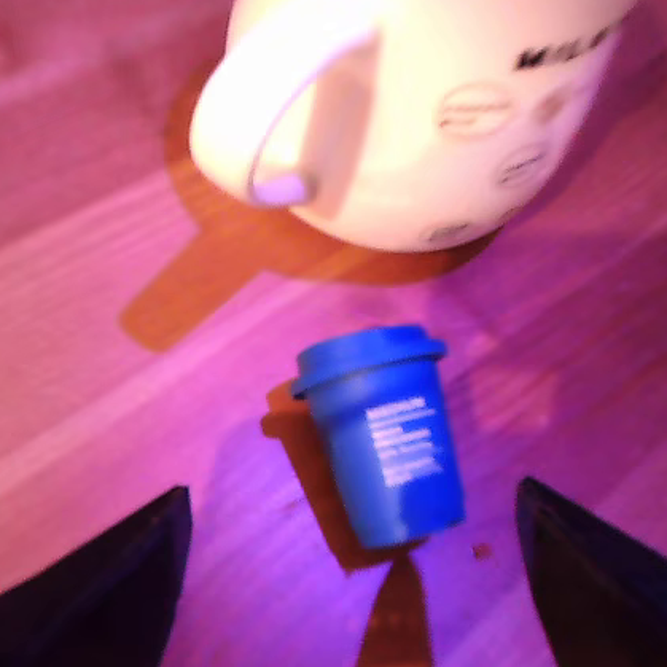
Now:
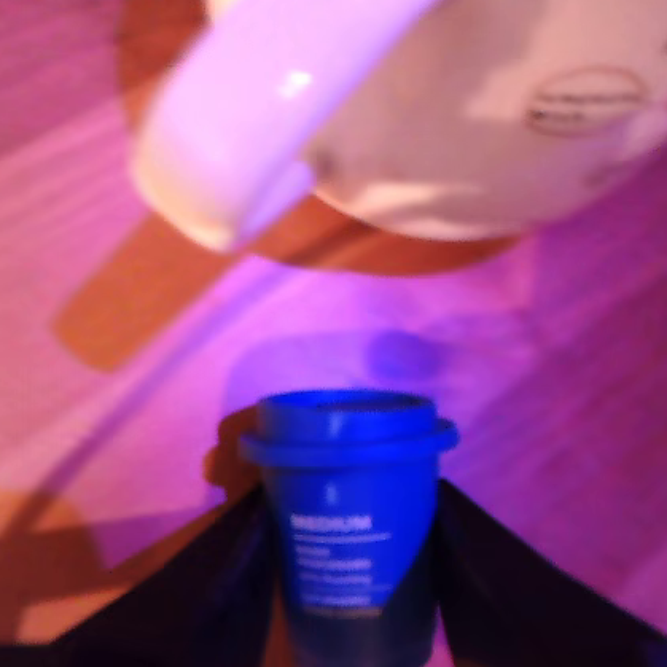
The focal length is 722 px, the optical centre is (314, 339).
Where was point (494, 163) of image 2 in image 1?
[425, 164]
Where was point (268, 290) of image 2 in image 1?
[276, 294]
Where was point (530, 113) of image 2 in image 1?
[440, 121]
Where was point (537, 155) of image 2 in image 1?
[453, 156]
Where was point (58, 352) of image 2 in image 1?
[121, 338]
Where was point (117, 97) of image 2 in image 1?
[164, 168]
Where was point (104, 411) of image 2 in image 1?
[156, 380]
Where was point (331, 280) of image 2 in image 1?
[325, 288]
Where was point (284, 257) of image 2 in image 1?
[286, 271]
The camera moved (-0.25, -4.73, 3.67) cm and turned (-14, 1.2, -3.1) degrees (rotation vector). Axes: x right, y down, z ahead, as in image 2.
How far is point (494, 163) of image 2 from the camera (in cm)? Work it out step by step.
Same point in image 1: (425, 164)
Lens distortion: small
Without the rotation = (425, 164) rotated by (14, -1.2, 3.1) degrees = (435, -31)
Shift in y = -31 - 163 = -194 px
Pixels from centre = -31 - 339 = -370 px
Depth = (focal length * move down - pixels from centre * move ahead) / shift = (722 * (-4.73) - (-370) * 3.67) / (-194) = (-3415.06 - (-1357.9)) / (-194) = -2057.16 / (-194) = 10.6 cm
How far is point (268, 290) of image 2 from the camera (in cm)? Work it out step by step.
Same point in image 1: (276, 294)
Lens distortion: small
Without the rotation = (276, 294) rotated by (14, -1.2, 3.1) degrees = (266, 108)
Shift in y = 108 - 290 = -182 px
Pixels from centre = 108 - 339 = -231 px
Depth = (focal length * move down - pixels from centre * move ahead) / shift = (722 * (-4.73) - (-231) * 3.67) / (-182) = (-3415.06 - (-847.77)) / (-182) = -2567.29 / (-182) = 14.1 cm
